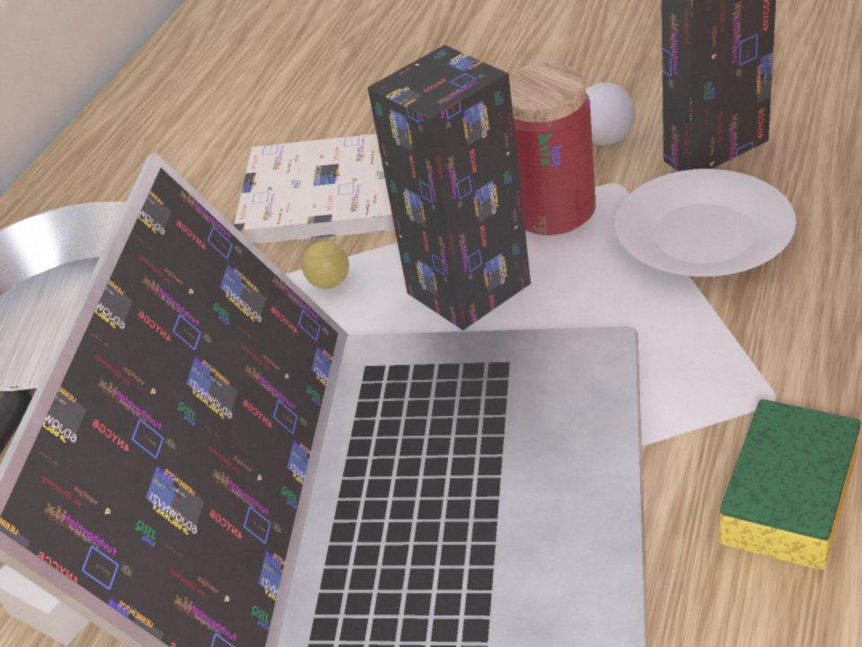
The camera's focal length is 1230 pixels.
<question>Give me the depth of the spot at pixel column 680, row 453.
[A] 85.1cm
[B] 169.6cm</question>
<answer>A</answer>
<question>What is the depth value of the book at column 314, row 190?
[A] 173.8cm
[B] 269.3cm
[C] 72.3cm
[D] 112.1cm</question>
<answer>D</answer>
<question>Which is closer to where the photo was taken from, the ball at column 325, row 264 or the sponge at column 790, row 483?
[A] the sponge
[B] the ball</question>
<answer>A</answer>
